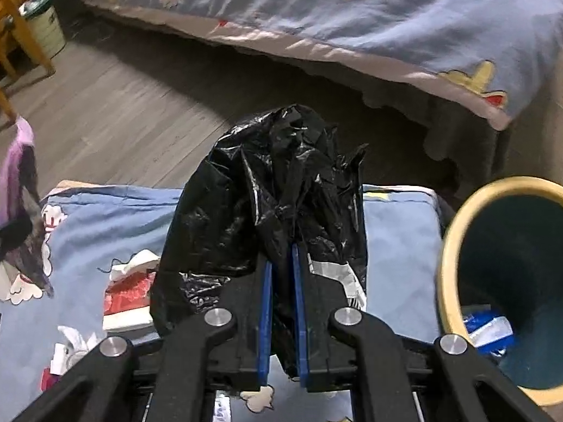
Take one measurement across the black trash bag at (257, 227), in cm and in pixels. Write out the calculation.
True span ≈ 8.6 cm
Endpoints: (178, 204), (366, 260)
Span in the image = √((366 − 178)² + (260 − 204)²) = 196 px
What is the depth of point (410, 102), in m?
0.517
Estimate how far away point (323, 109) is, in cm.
79.1
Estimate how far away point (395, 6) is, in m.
0.379
